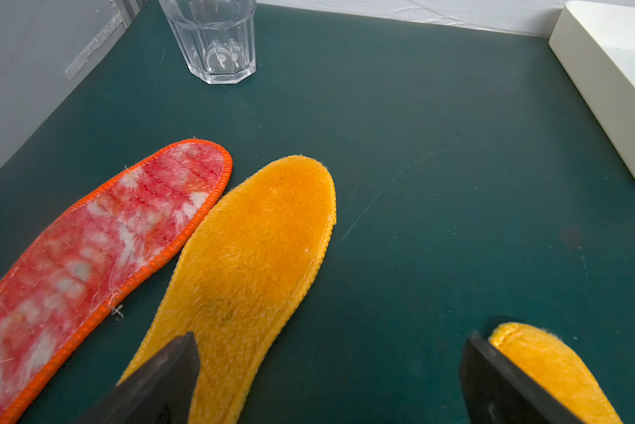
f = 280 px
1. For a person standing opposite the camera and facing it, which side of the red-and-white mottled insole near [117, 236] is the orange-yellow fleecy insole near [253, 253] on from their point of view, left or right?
left
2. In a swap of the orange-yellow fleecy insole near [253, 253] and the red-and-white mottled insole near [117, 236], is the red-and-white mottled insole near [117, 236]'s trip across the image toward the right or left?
right
